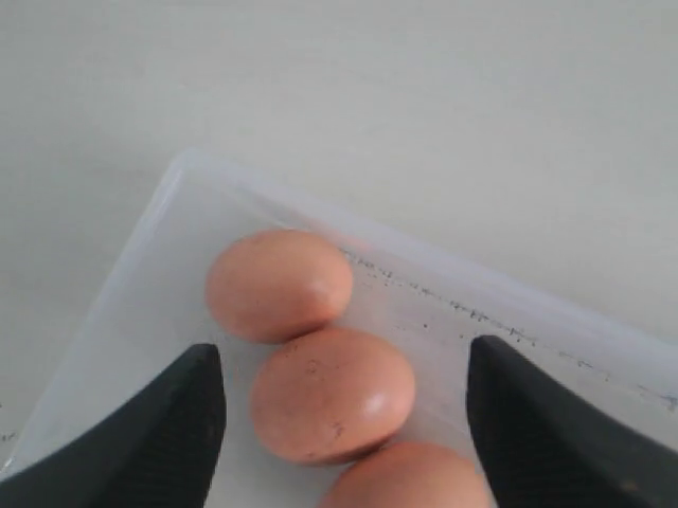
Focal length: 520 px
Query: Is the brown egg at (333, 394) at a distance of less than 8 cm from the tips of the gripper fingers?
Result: yes
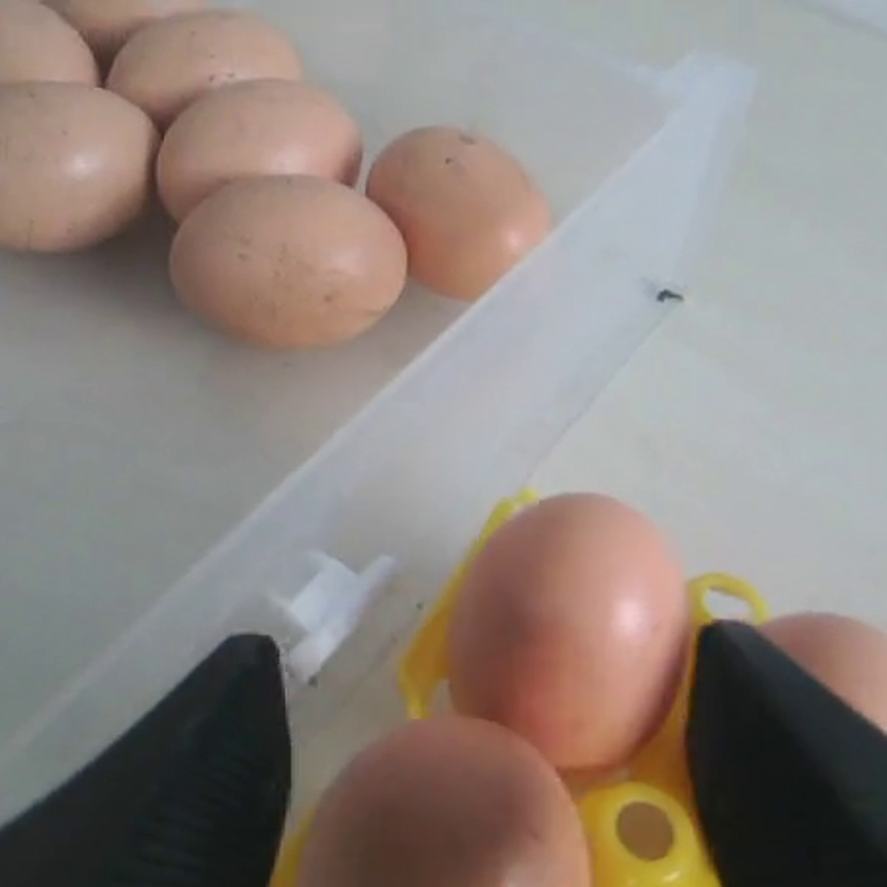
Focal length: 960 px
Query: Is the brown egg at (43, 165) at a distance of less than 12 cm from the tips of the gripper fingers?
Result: no
